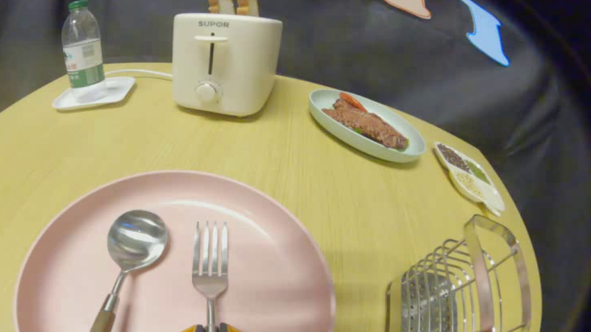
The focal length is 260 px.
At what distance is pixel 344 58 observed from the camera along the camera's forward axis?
60.5cm

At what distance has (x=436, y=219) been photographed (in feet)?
0.97

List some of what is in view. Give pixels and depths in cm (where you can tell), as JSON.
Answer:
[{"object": "wire cutlery holder", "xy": [456, 300]}, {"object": "pink plate", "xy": [275, 305], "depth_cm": 15.2}, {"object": "water bottle", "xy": [83, 49]}, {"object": "metal fork", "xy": [210, 259], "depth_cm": 16.3}, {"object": "spoon", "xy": [126, 267], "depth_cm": 13.5}, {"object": "cream toaster", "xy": [224, 61], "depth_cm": 29.2}]

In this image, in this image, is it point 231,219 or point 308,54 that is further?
point 308,54

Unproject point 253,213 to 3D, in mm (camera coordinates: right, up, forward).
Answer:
(-33, -43, 204)

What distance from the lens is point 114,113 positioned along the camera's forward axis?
0.32 m

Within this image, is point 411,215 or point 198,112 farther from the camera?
point 198,112

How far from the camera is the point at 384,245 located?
0.24m

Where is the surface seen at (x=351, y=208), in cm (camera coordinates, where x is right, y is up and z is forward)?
(5.8, -4.6, 26.4)

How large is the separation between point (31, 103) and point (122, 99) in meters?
0.25

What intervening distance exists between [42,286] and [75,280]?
0.086ft

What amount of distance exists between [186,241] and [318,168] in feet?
0.59

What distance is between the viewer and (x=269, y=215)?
7.88 inches

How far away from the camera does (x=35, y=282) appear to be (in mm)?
90

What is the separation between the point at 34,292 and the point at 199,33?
0.34 metres

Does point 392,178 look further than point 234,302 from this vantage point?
Yes

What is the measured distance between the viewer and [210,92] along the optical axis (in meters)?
0.31

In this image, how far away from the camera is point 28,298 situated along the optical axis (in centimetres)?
7.7
